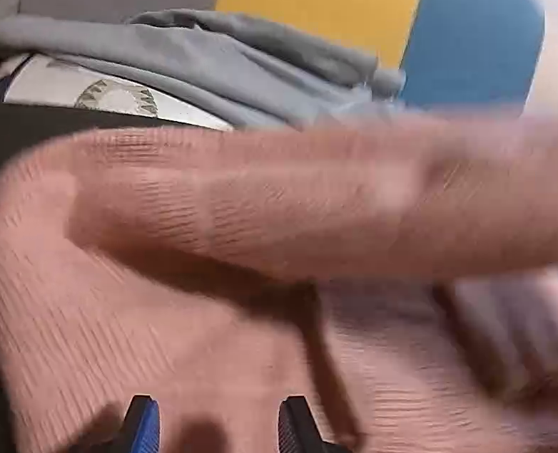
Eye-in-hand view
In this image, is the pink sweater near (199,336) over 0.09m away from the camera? Yes.
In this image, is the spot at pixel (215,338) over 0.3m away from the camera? No.
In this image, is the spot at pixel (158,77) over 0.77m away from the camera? No.
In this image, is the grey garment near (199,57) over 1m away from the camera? No.
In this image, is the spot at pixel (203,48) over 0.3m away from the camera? Yes.
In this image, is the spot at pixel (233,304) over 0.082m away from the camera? Yes.
